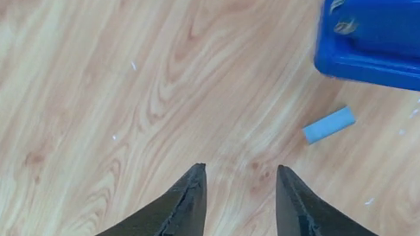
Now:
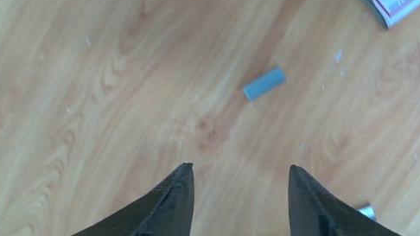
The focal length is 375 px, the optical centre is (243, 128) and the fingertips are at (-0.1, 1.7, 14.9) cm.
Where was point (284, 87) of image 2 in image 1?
[353, 129]
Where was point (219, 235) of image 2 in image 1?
out of view
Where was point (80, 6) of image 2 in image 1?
[126, 25]
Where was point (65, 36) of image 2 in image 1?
[110, 59]
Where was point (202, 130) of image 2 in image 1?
[254, 171]
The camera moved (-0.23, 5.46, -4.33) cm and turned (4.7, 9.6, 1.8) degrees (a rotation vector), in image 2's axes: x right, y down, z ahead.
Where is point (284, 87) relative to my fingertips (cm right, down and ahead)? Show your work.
In image 1: (353, 129)
Lens distortion: small
With the camera's turn undone = (353, 129) rotated by (-4.7, -9.6, -1.8) degrees = (288, 157)
Parallax in y = 157 - 87 = 70 px
Pixels from centre = 157 - 128 = 29 px
Depth = (focal length · move down - pixels from centre · move ahead) / parallax = (375 · 5.46 - 29 · (-4.33)) / 70 = (2047.5 - (-125.57)) / 70 = 2173.07 / 70 = 31.0 cm
Right of the camera = (x - centre x) · depth / focal length = (284 - 243) · 31.0 / 375 = 3.4 cm
Down from the camera = (y - centre y) · depth / focal length = (87 - 128) · 31.0 / 375 = -3.4 cm
Offset = (right, down, depth) - fingertips = (3.4, -3.4, 31.0) - (-0.1, 1.7, 14.9) = (3.5, -5.1, 16.1) cm
Would the fingertips close on that exact spot? no
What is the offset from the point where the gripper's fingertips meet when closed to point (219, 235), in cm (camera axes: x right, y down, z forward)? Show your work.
In image 1: out of view, so can't triangulate
Depth by eye ≈ 32.3 cm
Right of the camera = (x - centre x) · depth / focal length = (219 - 243) · 32.3 / 375 = -2.1 cm
Down from the camera = (y - centre y) · depth / focal length = (235 - 128) · 32.3 / 375 = 9.2 cm
Offset = (right, down, depth) - fingertips = (-2.1, 9.2, 32.3) - (-0.1, 1.7, 14.9) = (-2.0, 7.5, 17.4) cm
Would the fingertips close on that exact spot? no
